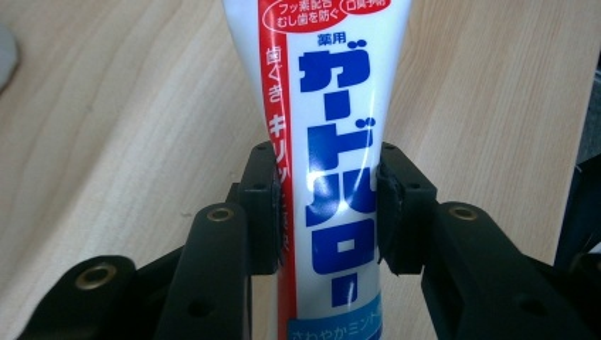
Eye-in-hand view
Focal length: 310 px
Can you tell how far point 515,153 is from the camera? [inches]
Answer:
Approx. 6.3 in.
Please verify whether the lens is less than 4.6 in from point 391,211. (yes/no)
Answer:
Yes.
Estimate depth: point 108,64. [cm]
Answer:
Approx. 14.9 cm.
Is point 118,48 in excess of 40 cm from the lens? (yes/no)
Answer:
No.
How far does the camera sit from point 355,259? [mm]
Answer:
Approx. 90 mm.
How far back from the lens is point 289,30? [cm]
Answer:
Approx. 8.1 cm.
